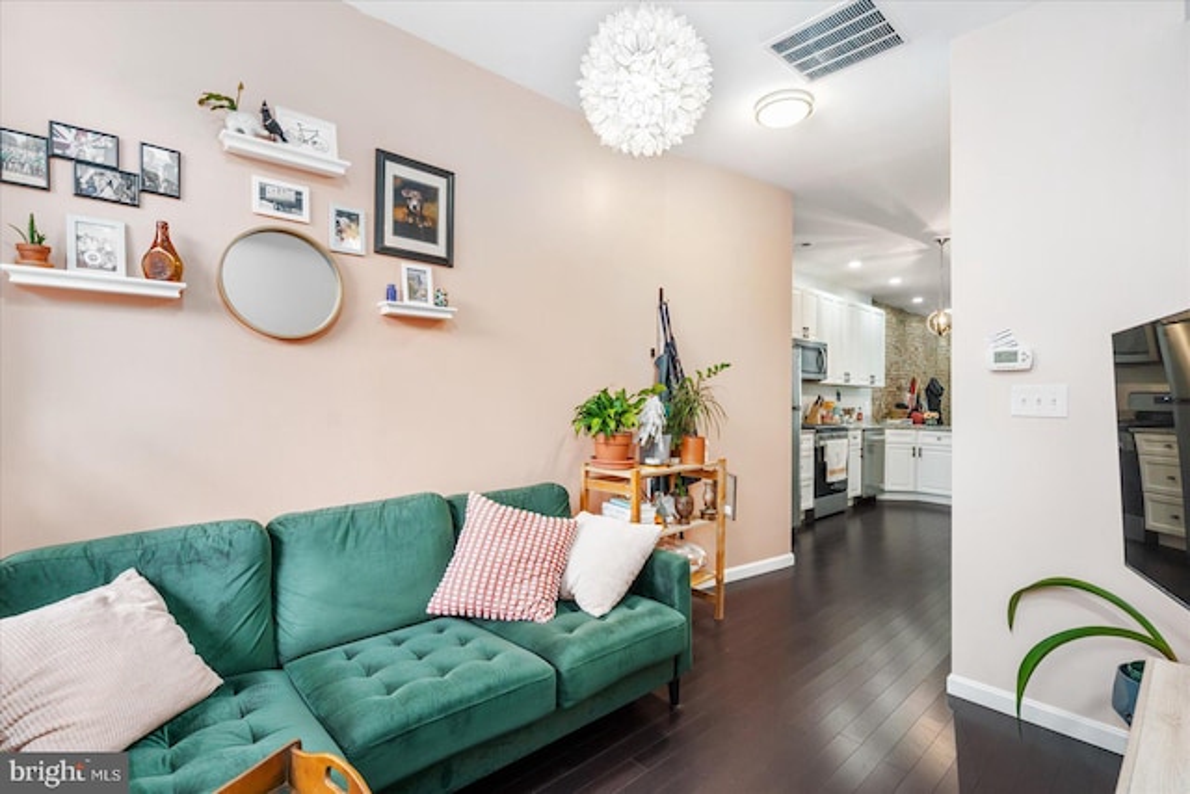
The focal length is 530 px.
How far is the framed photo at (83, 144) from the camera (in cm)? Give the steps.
Edges: (48, 137), (118, 152)
Physical size ≈ 22.0 cm
Apparent size = √((118 - 48)² + (152 - 137)²) = 72 px
Distance = focal length × physical size / apparent size = 530 × 22.0 / 72 = 161.9 cm
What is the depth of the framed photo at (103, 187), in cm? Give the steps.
Edges: (73, 177), (140, 190)
Physical size ≈ 21.2 cm
Apparent size = √((140 - 73)² + (190 - 177)²) = 68 px
Distance = focal length × physical size / apparent size = 530 × 21.2 / 68 = 165.2 cm
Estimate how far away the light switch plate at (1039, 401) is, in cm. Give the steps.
Edges: (1010, 401), (1068, 401)
Physical size ≈ 22.6 cm
Apparent size = 1068 - 1010 = 58 px
Distance = focal length × physical size / apparent size = 530 × 22.6 / 58 = 206.5 cm
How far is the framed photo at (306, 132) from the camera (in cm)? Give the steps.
Edges: (274, 107), (338, 157)
Physical size ≈ 30.8 cm
Apparent size = √((338 - 274)² + (157 - 107)²) = 81 px
Distance = focal length × physical size / apparent size = 530 × 30.8 / 81 = 201.5 cm
